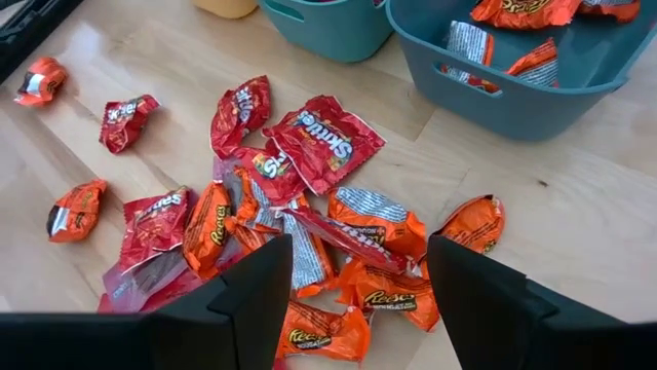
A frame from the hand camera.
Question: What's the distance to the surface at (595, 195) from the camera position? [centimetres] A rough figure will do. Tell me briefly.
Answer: Its depth is about 21 centimetres.

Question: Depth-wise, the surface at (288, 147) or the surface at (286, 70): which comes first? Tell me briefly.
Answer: Looks like the surface at (288, 147).

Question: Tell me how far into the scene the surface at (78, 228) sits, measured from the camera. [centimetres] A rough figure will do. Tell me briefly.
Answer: Roughly 31 centimetres from the viewpoint.

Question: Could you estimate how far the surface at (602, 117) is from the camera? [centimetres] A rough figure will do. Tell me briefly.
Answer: The depth is 23 centimetres.

